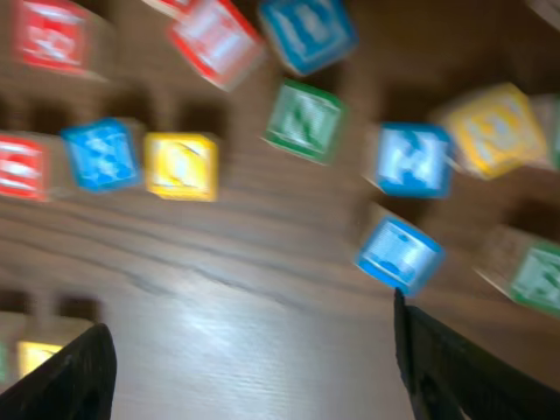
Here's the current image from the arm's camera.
The spot at pixel <221, 166> is how far from the camera?
(A) 3.5 centimetres
(B) 6.3 centimetres
(C) 21.1 centimetres
(D) 11.6 centimetres
(C)

Depth of the spot at pixel <85, 196> from the viewer?
(A) 42.8 centimetres
(B) 5.4 centimetres
(C) 10.8 centimetres
(D) 21.5 centimetres
(D)

the spot at pixel <321, 270> further from lens than the spot at pixel <14, 162>
(A) No
(B) Yes
(B)

